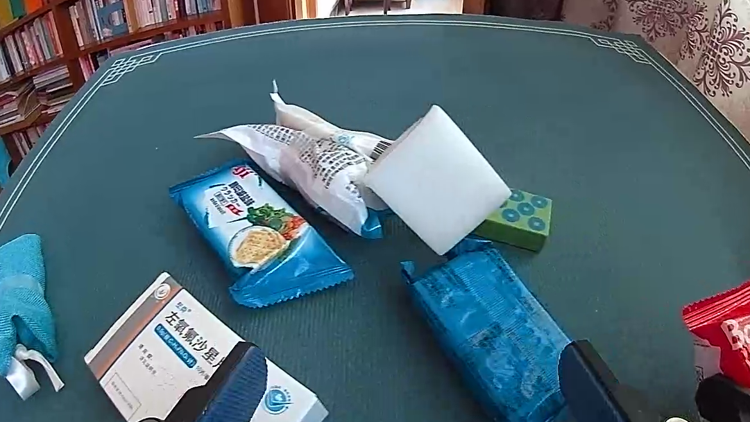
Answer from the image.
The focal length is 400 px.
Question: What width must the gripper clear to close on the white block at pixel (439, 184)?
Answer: Roughly 50 millimeters.

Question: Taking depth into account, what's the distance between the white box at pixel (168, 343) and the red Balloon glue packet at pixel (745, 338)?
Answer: Roughly 226 millimeters.

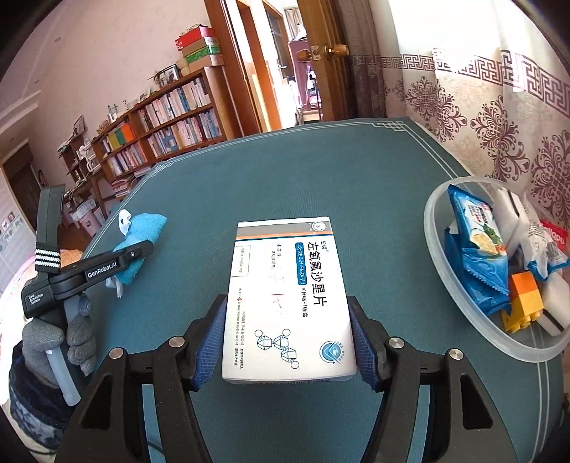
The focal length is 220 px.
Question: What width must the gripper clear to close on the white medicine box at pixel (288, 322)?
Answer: Roughly 61 millimeters.

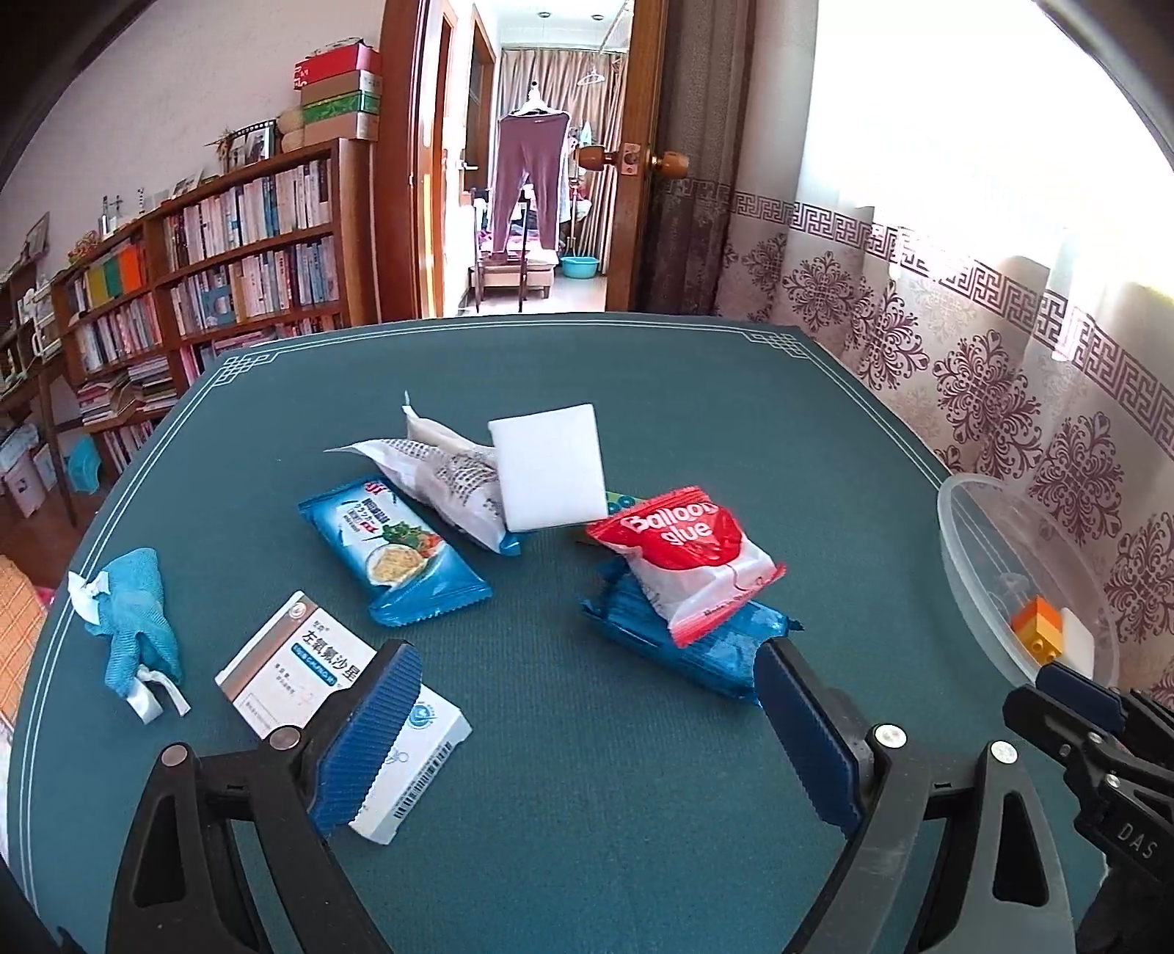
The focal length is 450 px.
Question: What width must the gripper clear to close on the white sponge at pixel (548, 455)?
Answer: Roughly 44 millimeters.

